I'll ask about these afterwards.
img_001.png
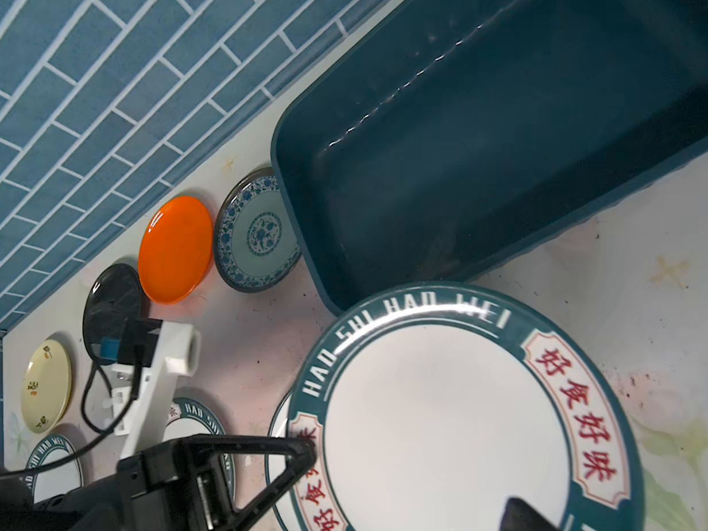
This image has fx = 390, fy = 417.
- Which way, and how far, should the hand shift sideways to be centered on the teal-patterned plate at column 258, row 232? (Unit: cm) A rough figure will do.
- 5 centimetres to the left
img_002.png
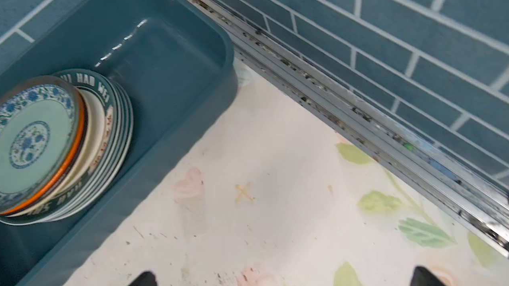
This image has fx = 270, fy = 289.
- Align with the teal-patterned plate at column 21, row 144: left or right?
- left
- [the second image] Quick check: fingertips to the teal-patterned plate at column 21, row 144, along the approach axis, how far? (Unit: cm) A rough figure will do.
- 22 centimetres
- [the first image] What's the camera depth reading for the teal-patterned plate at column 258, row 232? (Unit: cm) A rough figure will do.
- 50 centimetres
